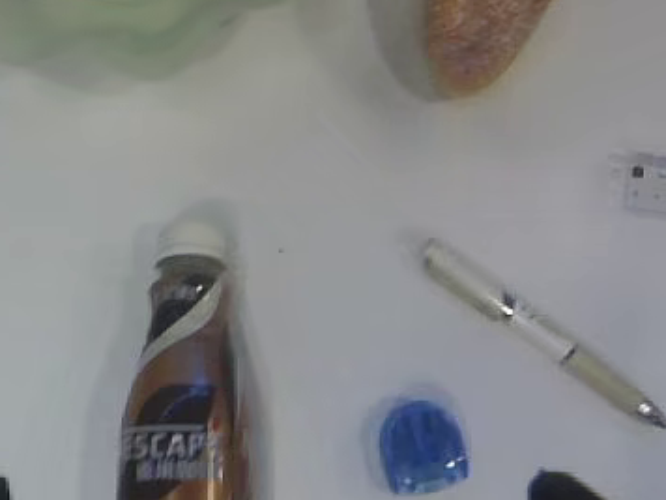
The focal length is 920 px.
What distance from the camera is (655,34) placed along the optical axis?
1.605 feet

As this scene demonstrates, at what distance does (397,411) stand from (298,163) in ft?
0.434

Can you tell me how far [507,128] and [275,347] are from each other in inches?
6.28

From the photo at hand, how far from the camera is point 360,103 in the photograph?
0.472 m

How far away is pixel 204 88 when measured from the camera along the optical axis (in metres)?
0.470

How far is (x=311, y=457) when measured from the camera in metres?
0.426

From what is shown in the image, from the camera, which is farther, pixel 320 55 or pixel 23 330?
pixel 320 55

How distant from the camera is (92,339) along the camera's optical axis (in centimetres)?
43.3

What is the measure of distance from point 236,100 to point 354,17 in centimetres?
7.5

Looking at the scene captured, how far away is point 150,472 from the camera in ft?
1.199

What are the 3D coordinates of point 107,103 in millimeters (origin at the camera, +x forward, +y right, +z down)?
(464, -115, -74)

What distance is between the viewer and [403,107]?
47.3 cm

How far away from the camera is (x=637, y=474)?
1.419 ft

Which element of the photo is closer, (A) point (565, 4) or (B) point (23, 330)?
(B) point (23, 330)

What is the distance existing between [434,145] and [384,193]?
36 mm

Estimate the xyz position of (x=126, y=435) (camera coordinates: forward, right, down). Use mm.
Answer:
(381, -88, 79)

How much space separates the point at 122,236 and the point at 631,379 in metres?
0.251

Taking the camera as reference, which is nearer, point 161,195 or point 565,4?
point 161,195

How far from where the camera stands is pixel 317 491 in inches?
16.61

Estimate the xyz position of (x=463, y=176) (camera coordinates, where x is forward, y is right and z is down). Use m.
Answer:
(0.465, 0.064, -0.036)

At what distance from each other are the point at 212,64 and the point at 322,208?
0.313 feet
